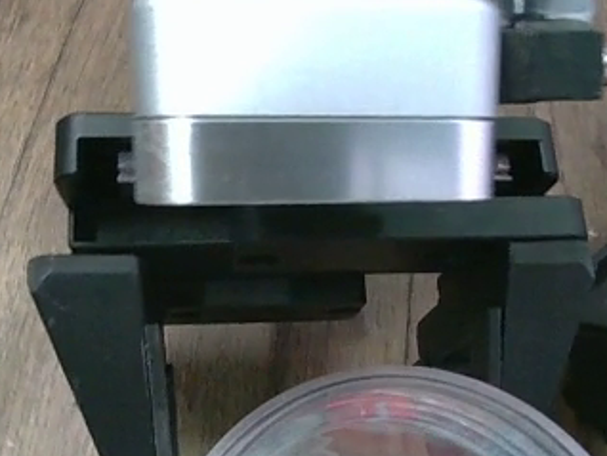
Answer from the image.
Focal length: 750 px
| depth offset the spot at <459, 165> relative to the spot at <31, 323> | -11 centimetres |
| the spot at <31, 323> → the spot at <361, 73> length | 16 centimetres |
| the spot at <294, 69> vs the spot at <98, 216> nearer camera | the spot at <294, 69> |
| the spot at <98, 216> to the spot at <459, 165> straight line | 7 centimetres |
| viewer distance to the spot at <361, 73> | 11 centimetres |
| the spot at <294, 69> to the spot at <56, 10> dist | 22 centimetres |
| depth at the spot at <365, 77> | 11 centimetres |
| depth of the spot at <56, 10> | 30 centimetres |
